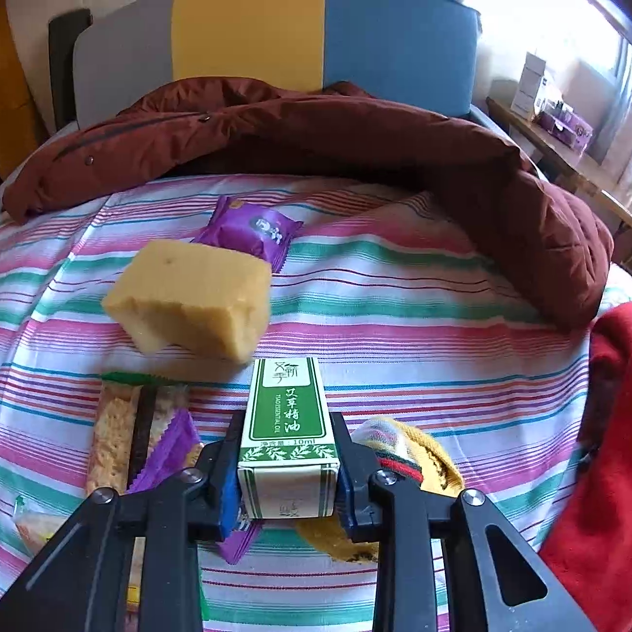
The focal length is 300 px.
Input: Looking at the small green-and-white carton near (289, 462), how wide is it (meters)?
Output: 0.029 m wide.
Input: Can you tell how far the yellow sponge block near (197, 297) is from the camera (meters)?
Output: Close to 0.123 m.
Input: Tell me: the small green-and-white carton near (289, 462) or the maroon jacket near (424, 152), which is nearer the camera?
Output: The small green-and-white carton.
